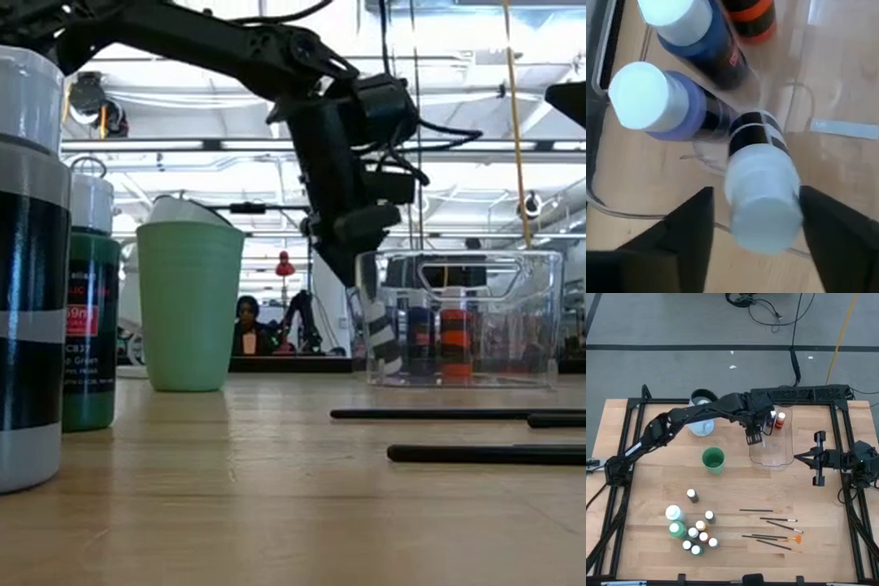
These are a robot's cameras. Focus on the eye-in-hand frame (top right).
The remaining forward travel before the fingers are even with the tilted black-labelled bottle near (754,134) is 1.0 in.
